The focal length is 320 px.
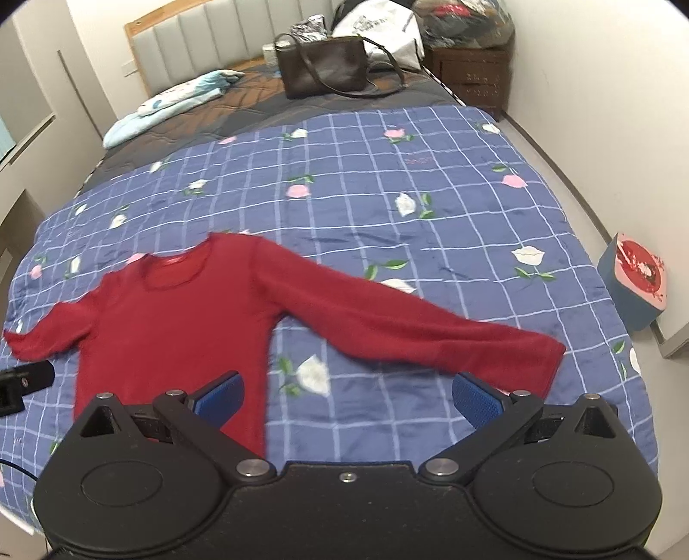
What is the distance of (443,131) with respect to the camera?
644 millimetres

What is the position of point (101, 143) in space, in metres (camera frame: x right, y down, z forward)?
(-1.619, -1.002, 1.449)

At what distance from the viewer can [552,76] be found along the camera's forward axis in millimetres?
1046

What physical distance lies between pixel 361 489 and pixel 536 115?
192.0 cm

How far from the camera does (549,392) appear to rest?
0.334 metres

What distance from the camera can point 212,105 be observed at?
3.452 feet

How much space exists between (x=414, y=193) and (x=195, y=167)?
547 millimetres

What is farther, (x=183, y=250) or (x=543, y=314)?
(x=183, y=250)

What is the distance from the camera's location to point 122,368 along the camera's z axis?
1.363 feet

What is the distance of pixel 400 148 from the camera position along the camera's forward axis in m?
0.625

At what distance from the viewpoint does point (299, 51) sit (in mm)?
813

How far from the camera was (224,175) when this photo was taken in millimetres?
651

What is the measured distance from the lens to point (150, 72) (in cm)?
121.3

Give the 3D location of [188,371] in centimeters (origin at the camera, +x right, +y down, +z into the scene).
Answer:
(-22.3, 10.2, 39.7)

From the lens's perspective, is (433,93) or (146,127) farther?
(146,127)

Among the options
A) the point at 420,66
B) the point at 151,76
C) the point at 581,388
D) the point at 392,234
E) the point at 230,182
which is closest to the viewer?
the point at 581,388

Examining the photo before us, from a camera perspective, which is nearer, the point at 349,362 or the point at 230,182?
the point at 349,362

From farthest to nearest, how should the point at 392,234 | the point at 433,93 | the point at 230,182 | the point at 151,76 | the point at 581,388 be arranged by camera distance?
the point at 151,76, the point at 433,93, the point at 230,182, the point at 392,234, the point at 581,388

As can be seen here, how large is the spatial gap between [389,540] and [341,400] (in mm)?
343

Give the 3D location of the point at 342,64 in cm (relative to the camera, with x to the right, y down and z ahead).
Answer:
(-2.3, -74.8, 84.0)

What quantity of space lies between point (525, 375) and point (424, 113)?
660 millimetres

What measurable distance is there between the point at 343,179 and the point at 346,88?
0.539 m

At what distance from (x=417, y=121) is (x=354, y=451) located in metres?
0.709
